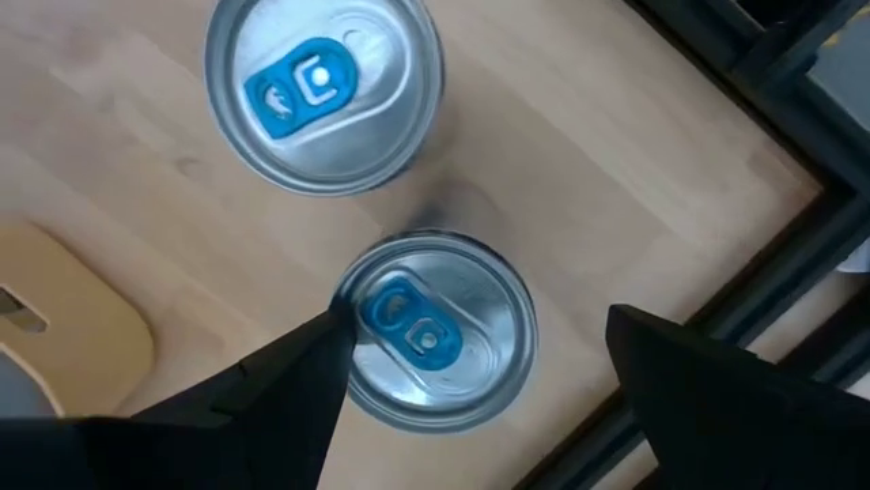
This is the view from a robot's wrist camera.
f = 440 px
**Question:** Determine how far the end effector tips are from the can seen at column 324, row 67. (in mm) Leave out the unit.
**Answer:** 67

